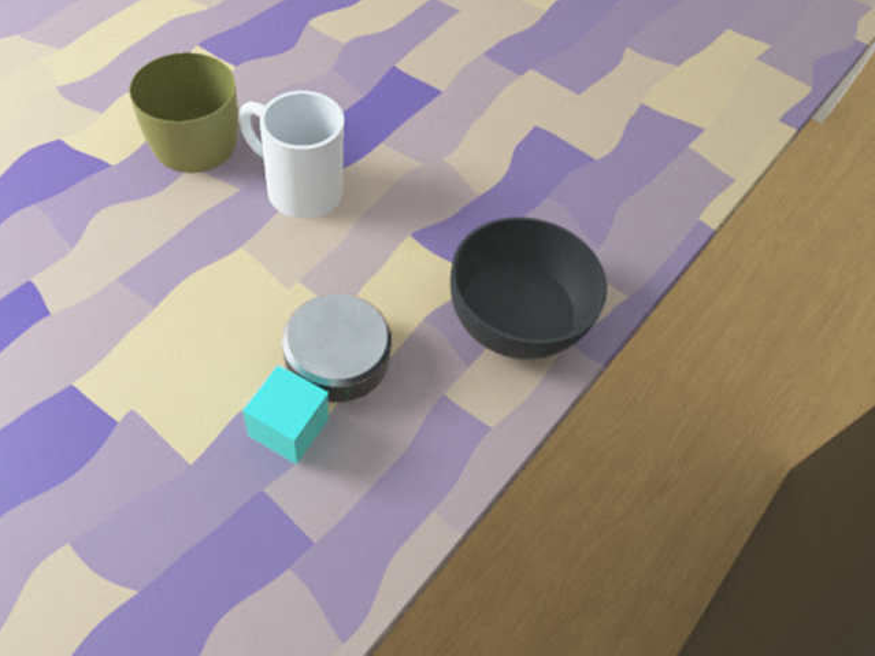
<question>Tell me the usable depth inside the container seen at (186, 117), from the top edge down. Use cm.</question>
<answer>6.6 centimeters</answer>
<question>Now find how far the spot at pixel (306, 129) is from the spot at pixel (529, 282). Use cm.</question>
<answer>24.4 centimeters</answer>
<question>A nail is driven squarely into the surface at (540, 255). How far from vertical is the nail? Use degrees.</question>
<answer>66 degrees</answer>
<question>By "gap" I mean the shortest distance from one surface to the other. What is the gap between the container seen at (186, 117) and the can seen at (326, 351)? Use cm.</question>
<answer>19.1 centimeters</answer>
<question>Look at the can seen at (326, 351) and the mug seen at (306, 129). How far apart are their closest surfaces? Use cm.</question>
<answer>10.7 centimeters</answer>
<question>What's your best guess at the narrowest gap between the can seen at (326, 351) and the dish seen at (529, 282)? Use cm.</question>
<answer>5.5 centimeters</answer>
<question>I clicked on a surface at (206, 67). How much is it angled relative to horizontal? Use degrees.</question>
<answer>89 degrees</answer>
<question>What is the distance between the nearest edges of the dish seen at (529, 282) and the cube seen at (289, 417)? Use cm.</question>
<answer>12.6 centimeters</answer>
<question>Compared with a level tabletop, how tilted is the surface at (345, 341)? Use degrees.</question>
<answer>0 degrees</answer>
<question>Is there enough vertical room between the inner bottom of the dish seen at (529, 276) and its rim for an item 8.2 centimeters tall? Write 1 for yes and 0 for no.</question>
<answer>0</answer>
